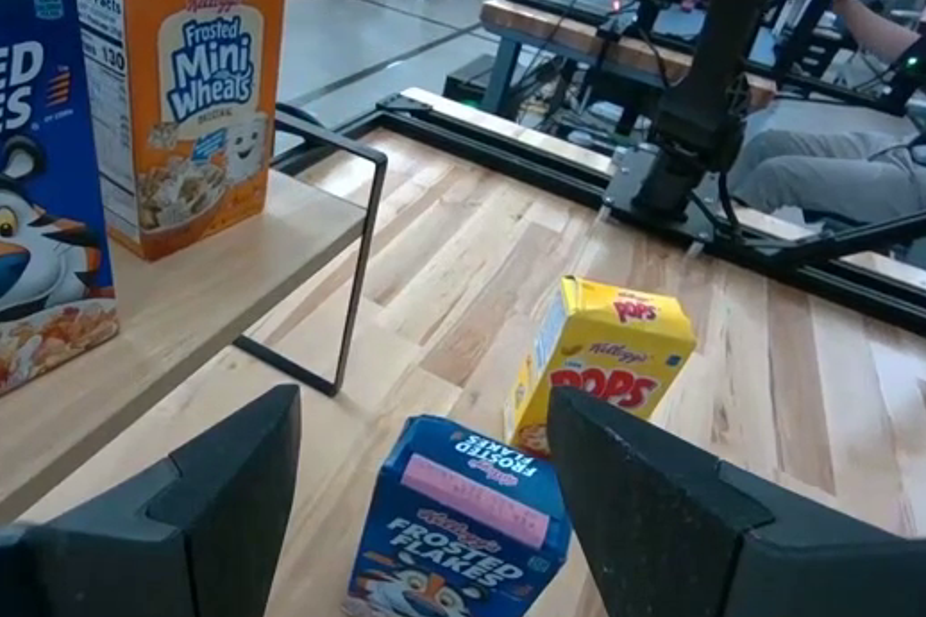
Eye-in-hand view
In this image, how far are the gripper's fingertips from the yellow box seen at (608, 363)?
(A) 16.7 cm
(B) 25.3 cm
Answer: (B) 25.3 cm
in gripper frame, up/down to the blue box seen at (456, 524)?
(A) down: 9.2 cm
(B) up: 9.2 cm
Answer: (A) down: 9.2 cm
How deep is the blue box seen at (456, 524) relative to the fingertips, in the gripper's pointing direction?
(A) 7.9 cm
(B) 13.3 cm
Answer: (A) 7.9 cm
What lateral offset separates the blue box seen at (456, 524) from the gripper's fingertips?
Answer: right: 1.8 cm
